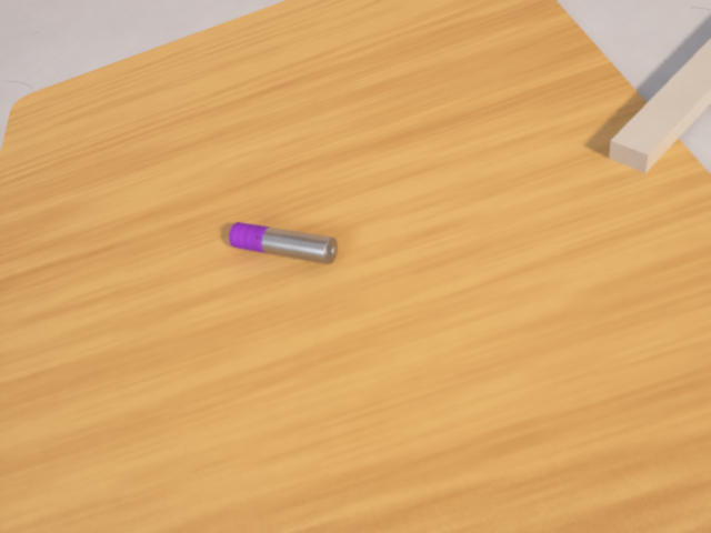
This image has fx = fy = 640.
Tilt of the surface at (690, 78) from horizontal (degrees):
0°
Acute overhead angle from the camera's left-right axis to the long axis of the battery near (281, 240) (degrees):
22°
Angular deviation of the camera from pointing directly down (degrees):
40°
